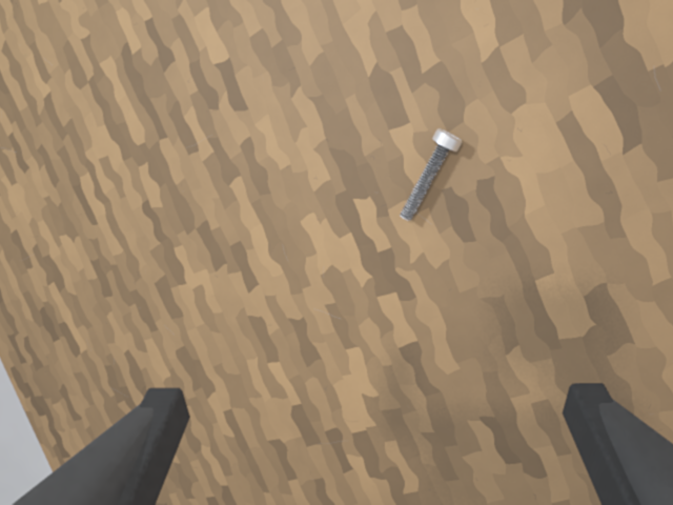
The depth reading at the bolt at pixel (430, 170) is 0.393 m.
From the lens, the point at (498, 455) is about 0.430 m away.
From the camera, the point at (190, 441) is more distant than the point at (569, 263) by 0.241 m.
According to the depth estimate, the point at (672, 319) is 0.346 m from the camera.
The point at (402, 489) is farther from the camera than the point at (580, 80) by 0.141 m.
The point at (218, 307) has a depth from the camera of 0.549 m.
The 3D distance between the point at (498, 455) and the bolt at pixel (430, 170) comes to 0.265 m.
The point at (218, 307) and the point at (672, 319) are 0.435 m apart.
